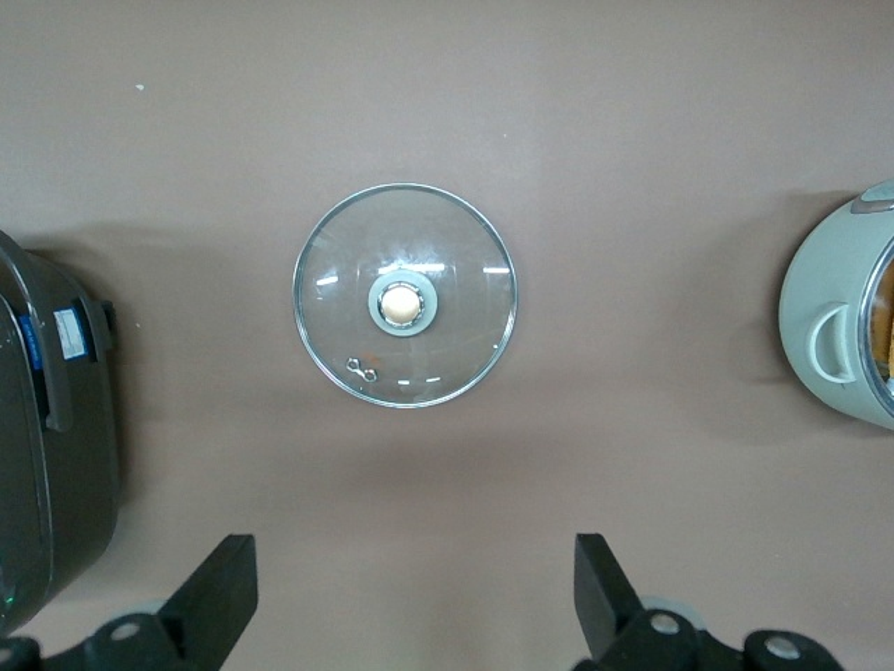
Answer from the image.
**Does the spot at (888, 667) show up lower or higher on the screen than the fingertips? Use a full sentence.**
In the photo, the spot at (888, 667) appears lower than the fingertips.

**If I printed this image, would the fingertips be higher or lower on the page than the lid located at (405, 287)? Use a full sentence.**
The fingertips are lower in the image.

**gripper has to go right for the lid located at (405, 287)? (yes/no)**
no

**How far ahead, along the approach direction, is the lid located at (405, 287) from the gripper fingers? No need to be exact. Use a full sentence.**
The lid located at (405, 287) lies ahead of the gripper tips, along the gripper axis, by 0.38 metres.

